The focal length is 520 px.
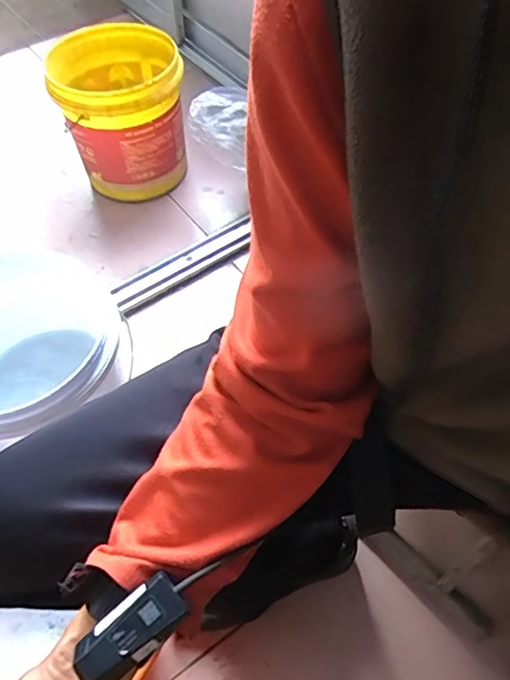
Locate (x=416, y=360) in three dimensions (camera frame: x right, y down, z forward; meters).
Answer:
(0.081, 0.010, 0.264)

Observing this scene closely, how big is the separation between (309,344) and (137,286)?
757 millimetres

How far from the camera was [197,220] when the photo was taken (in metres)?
1.130

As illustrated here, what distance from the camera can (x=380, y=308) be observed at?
0.243 m

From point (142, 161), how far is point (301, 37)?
929mm

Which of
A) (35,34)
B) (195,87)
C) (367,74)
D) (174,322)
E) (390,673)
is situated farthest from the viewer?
(35,34)

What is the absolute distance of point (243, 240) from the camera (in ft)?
3.538

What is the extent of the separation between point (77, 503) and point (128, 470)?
0.143 feet

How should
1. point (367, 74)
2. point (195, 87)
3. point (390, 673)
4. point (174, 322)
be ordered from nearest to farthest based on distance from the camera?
point (367, 74) → point (390, 673) → point (174, 322) → point (195, 87)

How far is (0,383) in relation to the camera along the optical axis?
0.800 meters

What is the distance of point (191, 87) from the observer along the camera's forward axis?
1.431m

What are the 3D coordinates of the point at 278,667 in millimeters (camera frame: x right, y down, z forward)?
(30, 413, 662)

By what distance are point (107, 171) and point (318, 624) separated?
0.906 metres

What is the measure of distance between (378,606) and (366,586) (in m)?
0.028

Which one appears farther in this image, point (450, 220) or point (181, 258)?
point (181, 258)

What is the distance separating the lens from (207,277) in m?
1.035

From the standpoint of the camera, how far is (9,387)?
31.36 inches

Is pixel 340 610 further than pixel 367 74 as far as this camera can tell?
Yes

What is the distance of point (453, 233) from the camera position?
0.204 m

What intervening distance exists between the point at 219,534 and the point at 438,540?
49.2 centimetres

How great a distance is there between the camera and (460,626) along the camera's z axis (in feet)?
2.214

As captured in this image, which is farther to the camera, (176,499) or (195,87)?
(195,87)

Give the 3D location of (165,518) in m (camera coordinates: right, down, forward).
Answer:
(-0.061, 0.121, 0.355)
